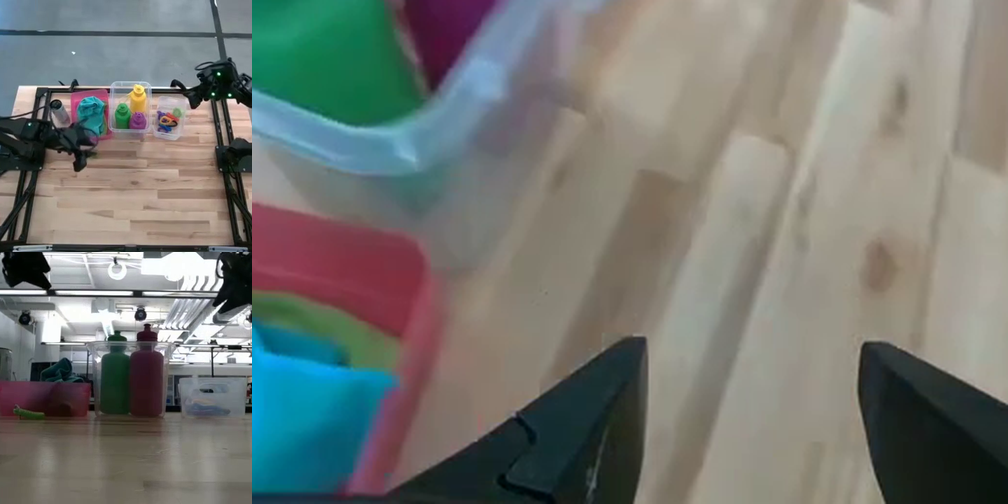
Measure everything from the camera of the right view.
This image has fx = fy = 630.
How far left or right should I steer the arm to line up with the pink bin at (269, 252)? left: 8.3 inches
Still short of the pink bin at (269, 252) after the jaws advance 3 inches straight ahead? yes
